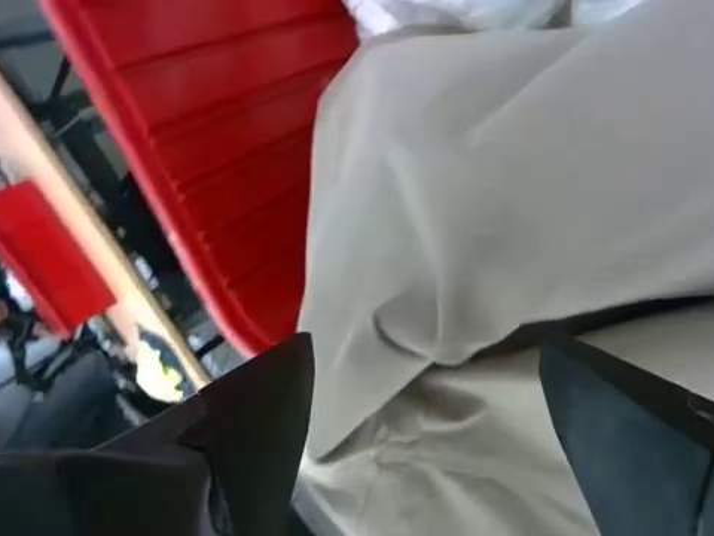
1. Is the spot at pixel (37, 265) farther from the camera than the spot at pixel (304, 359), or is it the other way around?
The spot at pixel (37, 265)
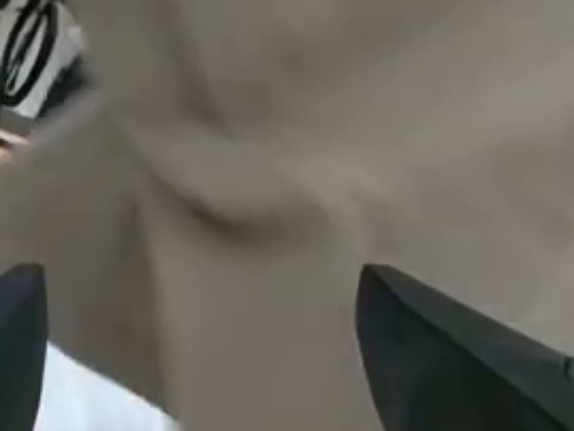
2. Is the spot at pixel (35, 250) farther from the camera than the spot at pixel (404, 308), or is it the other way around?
The spot at pixel (35, 250)
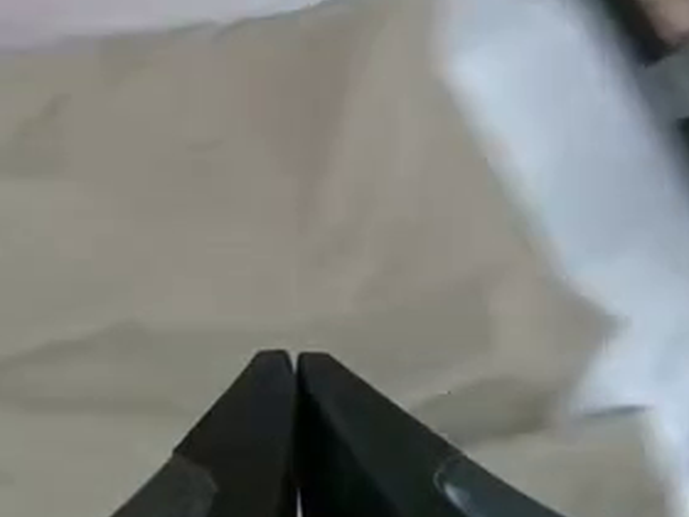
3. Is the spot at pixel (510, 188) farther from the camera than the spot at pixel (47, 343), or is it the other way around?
The spot at pixel (510, 188)
